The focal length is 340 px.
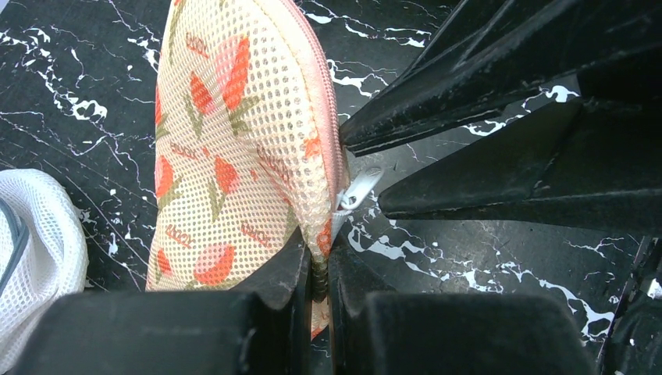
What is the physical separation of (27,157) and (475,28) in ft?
1.447

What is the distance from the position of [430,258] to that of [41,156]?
15.95 inches

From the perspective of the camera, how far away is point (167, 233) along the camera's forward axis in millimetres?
200

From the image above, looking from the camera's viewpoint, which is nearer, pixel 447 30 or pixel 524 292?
pixel 447 30

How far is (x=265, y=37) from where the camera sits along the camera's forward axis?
0.103 meters

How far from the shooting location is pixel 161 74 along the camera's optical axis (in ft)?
0.571

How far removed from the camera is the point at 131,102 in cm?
35.0

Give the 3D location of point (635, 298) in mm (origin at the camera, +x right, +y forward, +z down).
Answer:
(244, 262, 84)

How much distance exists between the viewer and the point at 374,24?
333 millimetres

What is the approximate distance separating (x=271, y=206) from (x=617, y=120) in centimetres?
11.9

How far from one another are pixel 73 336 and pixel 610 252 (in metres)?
0.351

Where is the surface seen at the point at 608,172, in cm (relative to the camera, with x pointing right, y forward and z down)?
(6.4, 7.5, -0.4)

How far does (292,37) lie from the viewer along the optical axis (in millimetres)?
100

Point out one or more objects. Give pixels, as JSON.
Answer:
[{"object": "laundry bag", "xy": [235, 141]}]

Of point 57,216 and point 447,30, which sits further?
point 57,216

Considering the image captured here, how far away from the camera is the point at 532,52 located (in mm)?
64

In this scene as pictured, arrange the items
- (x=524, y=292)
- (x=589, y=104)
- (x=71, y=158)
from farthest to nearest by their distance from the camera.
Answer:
1. (x=71, y=158)
2. (x=524, y=292)
3. (x=589, y=104)

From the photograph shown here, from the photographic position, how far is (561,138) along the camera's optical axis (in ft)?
0.302
